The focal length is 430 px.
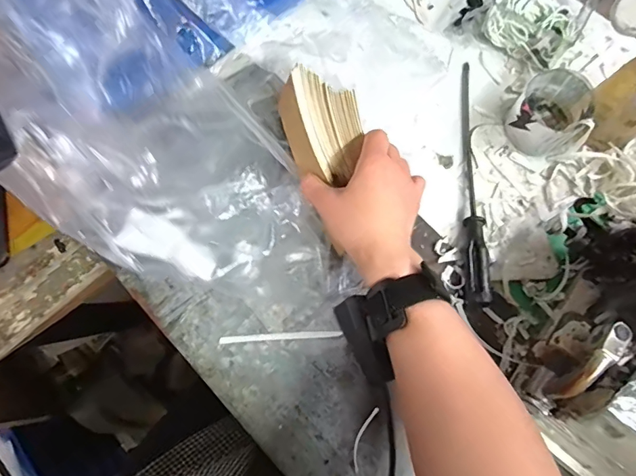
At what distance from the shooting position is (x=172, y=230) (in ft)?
1.250

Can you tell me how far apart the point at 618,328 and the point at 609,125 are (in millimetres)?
241

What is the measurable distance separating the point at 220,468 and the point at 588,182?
45.6cm

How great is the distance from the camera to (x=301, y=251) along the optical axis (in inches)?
15.97

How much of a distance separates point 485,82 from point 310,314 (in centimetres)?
32.4

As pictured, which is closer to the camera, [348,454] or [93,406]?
[348,454]

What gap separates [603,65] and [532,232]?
231 mm

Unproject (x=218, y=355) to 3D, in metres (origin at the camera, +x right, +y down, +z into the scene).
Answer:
(-0.088, 0.104, 0.384)

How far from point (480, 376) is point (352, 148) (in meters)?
0.219

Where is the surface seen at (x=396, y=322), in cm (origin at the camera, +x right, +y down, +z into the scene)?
(5.2, 5.6, 28.7)

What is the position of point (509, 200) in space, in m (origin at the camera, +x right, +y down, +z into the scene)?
(0.194, -0.038, 0.440)

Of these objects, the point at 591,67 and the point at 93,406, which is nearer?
the point at 591,67

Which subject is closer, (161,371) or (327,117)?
(327,117)

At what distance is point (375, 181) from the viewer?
33.5 centimetres

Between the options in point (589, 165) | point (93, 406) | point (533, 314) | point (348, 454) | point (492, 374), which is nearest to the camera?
point (492, 374)

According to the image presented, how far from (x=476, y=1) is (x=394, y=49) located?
0.725 feet

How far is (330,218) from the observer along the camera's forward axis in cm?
34.5

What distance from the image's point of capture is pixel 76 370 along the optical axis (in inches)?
35.77

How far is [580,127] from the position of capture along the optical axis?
422mm

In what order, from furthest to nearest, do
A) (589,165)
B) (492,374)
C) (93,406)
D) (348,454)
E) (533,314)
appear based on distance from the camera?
(93,406) > (589,165) > (533,314) > (348,454) > (492,374)

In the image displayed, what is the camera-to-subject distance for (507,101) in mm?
480

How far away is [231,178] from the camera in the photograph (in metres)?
0.395

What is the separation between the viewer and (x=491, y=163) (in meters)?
0.453
